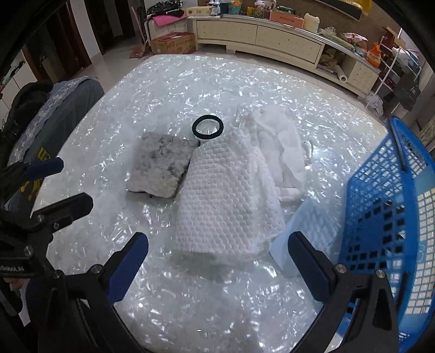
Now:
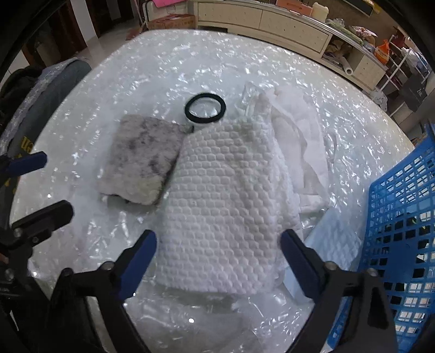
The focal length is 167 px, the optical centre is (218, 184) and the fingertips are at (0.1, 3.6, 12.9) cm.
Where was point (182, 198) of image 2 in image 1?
[191, 189]
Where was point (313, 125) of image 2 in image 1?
[292, 135]
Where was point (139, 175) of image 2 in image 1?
[161, 176]
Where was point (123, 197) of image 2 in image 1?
[149, 192]
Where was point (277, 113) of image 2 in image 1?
[261, 128]
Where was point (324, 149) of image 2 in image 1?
[302, 153]
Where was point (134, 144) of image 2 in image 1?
[155, 154]
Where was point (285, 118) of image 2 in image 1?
[267, 131]
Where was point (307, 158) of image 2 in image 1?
[284, 160]
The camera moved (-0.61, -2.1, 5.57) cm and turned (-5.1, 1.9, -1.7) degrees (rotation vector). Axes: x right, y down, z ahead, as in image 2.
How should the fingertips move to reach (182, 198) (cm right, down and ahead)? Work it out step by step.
In image 1: (191, 189)
Lens distortion: small
With the camera's turn undone = (191, 189) rotated by (5.1, -1.9, 1.7) degrees = (185, 173)
Parallax in y = 173 - 198 = -25 px
Pixels from centre = 173 - 184 = -11 px
Depth = (focal length · move down - pixels from centre · move ahead) / parallax = (167 · (-2.1) - (-11) · 5.57) / (-25) = (-350.7 - (-61.27)) / (-25) = -289.43 / (-25) = 11.6 cm
Right of the camera = (x - centre x) · depth / focal length = (182 - 218) · 11.6 / 167 = -2.5 cm
Down from the camera = (y - centre y) · depth / focal length = (198 - 184) · 11.6 / 167 = 1.0 cm
From the fingertips = (right, down, depth) - fingertips = (-2.5, 1.0, 11.6) - (0.1, 3.6, 12.9) = (-2.6, -2.6, -1.3) cm
Between the fingers? no
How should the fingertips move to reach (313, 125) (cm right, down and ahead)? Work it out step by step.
In image 1: (292, 135)
Lens distortion: too large to triangulate
Estimated depth ≈ 16.0 cm
Right of the camera ≈ 10.9 cm
Down from the camera ≈ -6.8 cm
From the fingertips = (right, down, depth) - fingertips = (10.9, -6.8, 16.0) - (0.1, 3.6, 12.9) = (10.8, -10.4, 3.1) cm
Between the fingers? no
